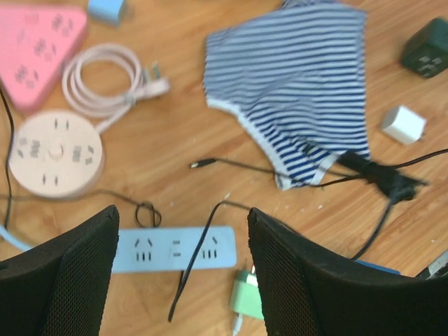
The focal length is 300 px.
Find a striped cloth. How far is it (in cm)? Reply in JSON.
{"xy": [285, 69], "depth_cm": 42.1}
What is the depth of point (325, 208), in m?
0.394
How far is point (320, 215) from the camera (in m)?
0.389
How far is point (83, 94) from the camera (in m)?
0.382
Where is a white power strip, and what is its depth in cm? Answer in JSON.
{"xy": [155, 250], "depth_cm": 31.9}
